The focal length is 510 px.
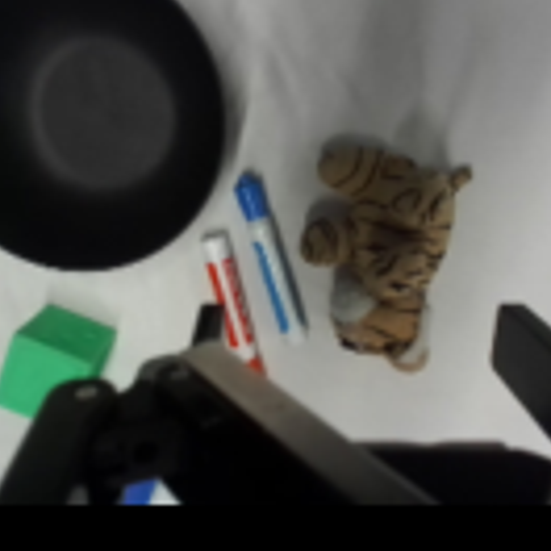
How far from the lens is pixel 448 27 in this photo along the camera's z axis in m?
0.302

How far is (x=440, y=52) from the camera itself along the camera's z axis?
1.007 feet

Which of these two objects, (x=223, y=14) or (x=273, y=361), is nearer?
(x=223, y=14)

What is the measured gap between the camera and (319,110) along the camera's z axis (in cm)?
31.9

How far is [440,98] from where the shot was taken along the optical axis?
0.315 metres

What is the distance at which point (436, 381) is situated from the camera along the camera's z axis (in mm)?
380

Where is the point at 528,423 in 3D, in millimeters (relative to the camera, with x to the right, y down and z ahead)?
(189, 111, 391)

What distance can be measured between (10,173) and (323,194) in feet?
0.660

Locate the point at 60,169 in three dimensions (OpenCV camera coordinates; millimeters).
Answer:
(-144, -71, 329)

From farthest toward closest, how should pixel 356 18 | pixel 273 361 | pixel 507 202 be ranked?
pixel 273 361, pixel 507 202, pixel 356 18

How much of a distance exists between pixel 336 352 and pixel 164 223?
158 millimetres

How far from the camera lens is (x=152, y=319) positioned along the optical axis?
0.369m

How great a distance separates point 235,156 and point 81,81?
10.9 cm

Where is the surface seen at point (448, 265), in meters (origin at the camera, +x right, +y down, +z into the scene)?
(0.119, -0.008, 0.351)

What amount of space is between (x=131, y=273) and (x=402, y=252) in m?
0.188

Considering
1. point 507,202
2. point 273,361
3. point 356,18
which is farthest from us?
point 273,361

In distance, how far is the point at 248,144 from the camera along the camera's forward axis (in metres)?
0.327

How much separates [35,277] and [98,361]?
0.268 feet

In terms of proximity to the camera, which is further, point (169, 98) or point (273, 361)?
point (273, 361)

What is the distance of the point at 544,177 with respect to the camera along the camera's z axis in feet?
1.082

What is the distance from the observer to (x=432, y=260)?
0.995 feet

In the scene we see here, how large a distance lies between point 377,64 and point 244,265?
0.157m
